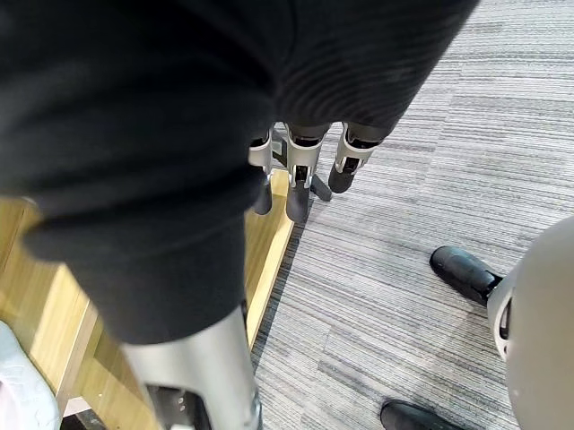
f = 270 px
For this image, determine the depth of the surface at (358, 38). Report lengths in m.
Approx. 0.051 m
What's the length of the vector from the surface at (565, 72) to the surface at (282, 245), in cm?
Approx. 63.1 cm
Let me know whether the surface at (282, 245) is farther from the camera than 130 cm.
No
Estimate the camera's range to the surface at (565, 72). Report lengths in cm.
Approx. 48.4 cm
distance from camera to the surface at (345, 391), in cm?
Approx. 56.7 cm
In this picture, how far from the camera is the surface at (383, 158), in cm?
Approx. 60.8 cm
